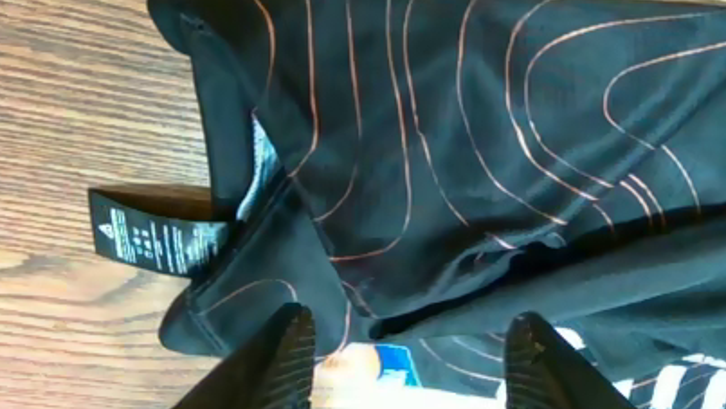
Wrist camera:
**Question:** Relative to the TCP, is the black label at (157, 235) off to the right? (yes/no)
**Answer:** no

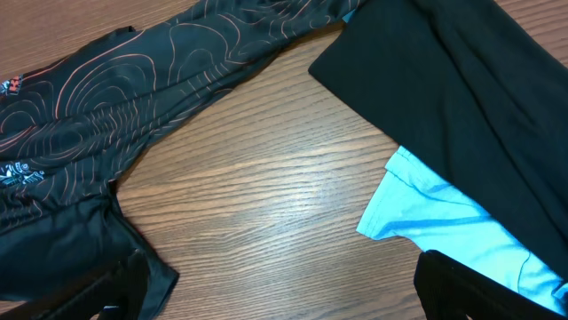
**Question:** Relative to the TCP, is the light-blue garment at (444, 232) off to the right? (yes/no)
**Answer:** yes

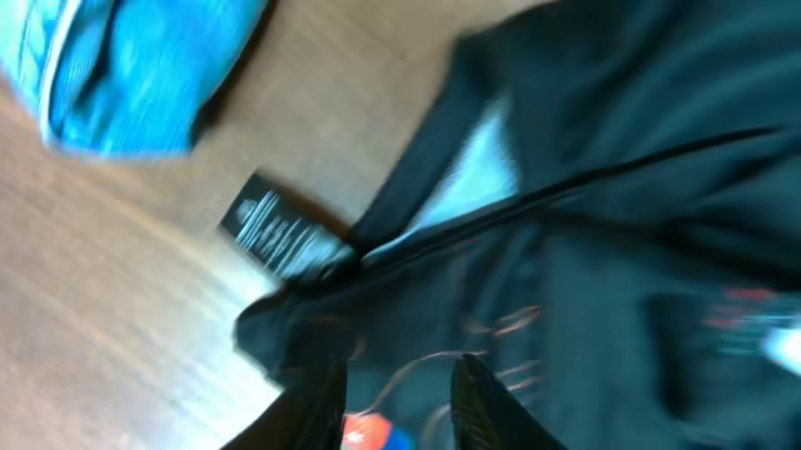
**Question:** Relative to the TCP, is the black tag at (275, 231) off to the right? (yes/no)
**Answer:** no

